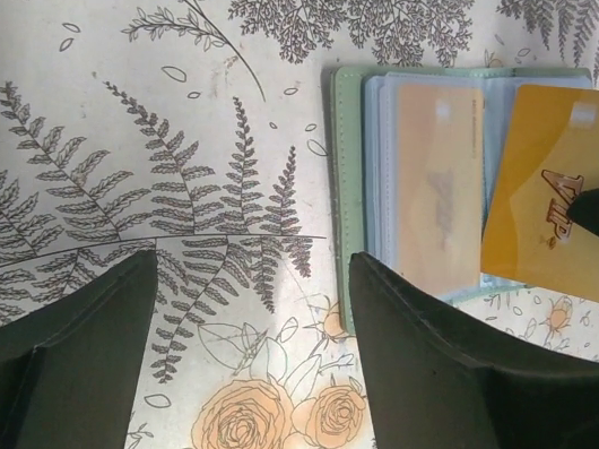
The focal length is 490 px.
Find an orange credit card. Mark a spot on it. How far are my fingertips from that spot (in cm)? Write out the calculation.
Where the fingertips would meet: pixel (254, 262), depth ≈ 14.9 cm
Orange credit card: pixel (587, 134), depth ≈ 19.2 cm
Forward = object depth - fingertip depth = 19.2 - 14.9 = 4.3 cm
Right of the fingertips ≈ 13.2 cm
Down from the fingertips ≈ -4.5 cm
Total distance = √(forward² + right² + down²) = √(4.3² + 13.2² + (-4.5)²) = 14.6 cm
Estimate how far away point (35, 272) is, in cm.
14.4
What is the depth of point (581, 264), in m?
0.20
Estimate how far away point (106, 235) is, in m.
0.15
